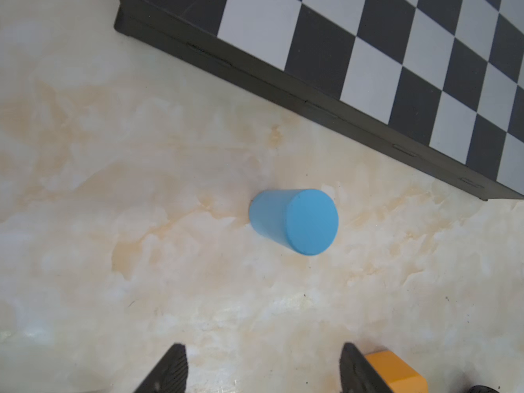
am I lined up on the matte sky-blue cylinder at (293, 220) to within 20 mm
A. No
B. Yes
A. No

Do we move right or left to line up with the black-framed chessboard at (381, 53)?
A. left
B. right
B. right

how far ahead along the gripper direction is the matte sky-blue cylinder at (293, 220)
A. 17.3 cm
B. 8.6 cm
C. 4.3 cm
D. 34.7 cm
C. 4.3 cm

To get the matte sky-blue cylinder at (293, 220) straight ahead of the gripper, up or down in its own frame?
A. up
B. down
A. up

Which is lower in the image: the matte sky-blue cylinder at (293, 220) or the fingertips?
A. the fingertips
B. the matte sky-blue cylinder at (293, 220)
A. the fingertips

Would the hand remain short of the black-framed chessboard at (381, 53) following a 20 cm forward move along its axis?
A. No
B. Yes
A. No

